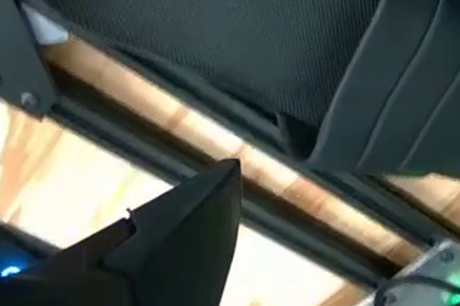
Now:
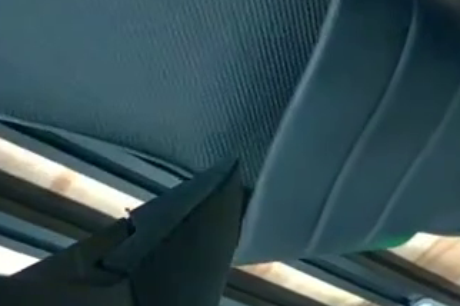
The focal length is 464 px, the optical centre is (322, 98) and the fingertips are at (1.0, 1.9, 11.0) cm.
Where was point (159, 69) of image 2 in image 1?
[265, 29]
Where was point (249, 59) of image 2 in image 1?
[326, 25]
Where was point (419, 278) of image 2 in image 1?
[443, 225]
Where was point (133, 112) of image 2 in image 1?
[245, 59]
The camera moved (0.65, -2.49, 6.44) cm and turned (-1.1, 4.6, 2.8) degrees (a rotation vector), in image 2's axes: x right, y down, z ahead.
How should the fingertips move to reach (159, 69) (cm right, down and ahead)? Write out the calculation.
In image 1: (265, 29)
Lens distortion: small
Corrected for the turn = (265, 29) rotated by (1.1, -4.6, -2.8) degrees = (223, 23)
Parallax in x = 223 - 159 = 64 px
Pixels from centre = 223 - 322 = -99 px
Depth = (focal length × move right - pixels from centre × move ahead) / parallax = (464 × 0.65 - (-99) × 6.44) / 64 = (301.6 - (-637.56)) / 64 = 939.16 / 64 = 14.7 cm
Right of the camera = (x - centre x) × depth / focal length = (159 - 322) × 14.7 / 464 = -5.2 cm
Down from the camera = (y - centre y) × depth / focal length = (69 - 98) × 14.7 / 464 = -0.9 cm
From the fingertips = (right, down, depth) - fingertips = (-5.2, -0.9, 14.7) - (1.0, 1.9, 11.0) = (-6.2, -2.8, 3.7) cm
Is that point where the fingertips would close? no
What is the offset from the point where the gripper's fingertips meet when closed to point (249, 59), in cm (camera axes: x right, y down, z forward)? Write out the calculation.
In image 1: (326, 25)
Lens distortion: small
Corrected for the turn = (326, 25) rotated by (1.1, -4.6, -2.8) degrees = (285, 16)
Parallax in y = 16 - 59 = -43 px
Pixels from centre = 16 - 98 = -82 px
Depth = (focal length × move down - pixels from centre × move ahead) / parallax = (464 × (-2.49) - (-82) × 6.44) / (-43) = (-1155.36 - (-528.08)) / (-43) = -627.28 / (-43) = 14.6 cm
Right of the camera = (x - centre x) × depth / focal length = (249 - 322) × 14.6 / 464 = -2.3 cm
Down from the camera = (y - centre y) × depth / focal length = (59 - 98) × 14.6 / 464 = -1.2 cm
From the fingertips = (right, down, depth) - fingertips = (-2.3, -1.2, 14.6) - (1.0, 1.9, 11.0) = (-3.3, -3.1, 3.6) cm
Is that point where the fingertips would close? no
